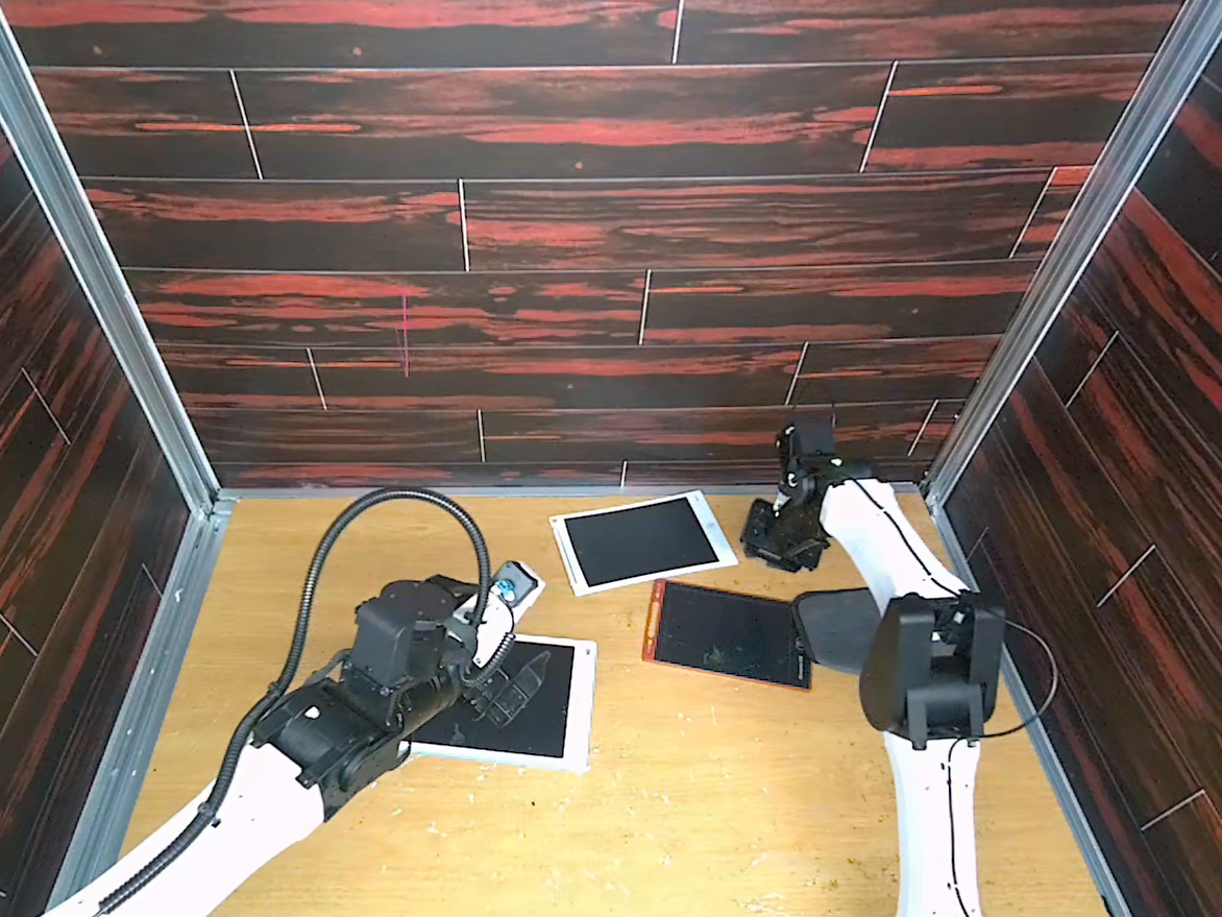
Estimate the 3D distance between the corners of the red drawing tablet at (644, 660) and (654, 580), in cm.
13.3
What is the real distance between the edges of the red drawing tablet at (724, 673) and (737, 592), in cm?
13.5
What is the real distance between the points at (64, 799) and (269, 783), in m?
0.59
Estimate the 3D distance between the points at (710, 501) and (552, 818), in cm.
56.2
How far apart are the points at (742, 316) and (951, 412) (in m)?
0.41
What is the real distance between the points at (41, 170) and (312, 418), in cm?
42.5
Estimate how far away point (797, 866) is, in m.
0.86
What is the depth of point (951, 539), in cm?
122.7
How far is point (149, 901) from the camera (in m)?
0.44
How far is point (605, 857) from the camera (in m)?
0.87
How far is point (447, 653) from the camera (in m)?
0.61
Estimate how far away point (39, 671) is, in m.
0.86
